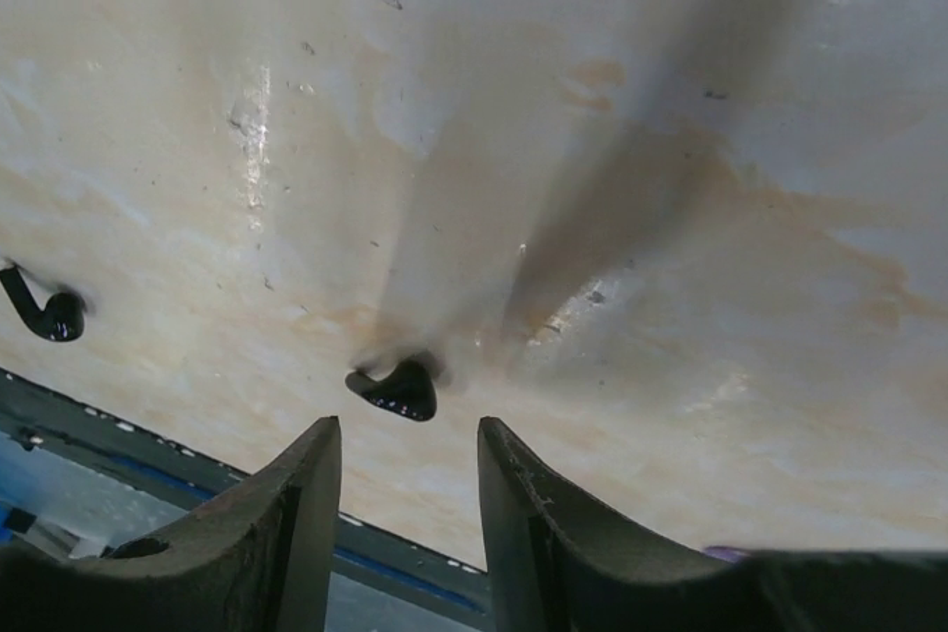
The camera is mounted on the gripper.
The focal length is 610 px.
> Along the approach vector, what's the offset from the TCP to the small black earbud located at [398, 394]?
1.2 centimetres in the pointing direction.
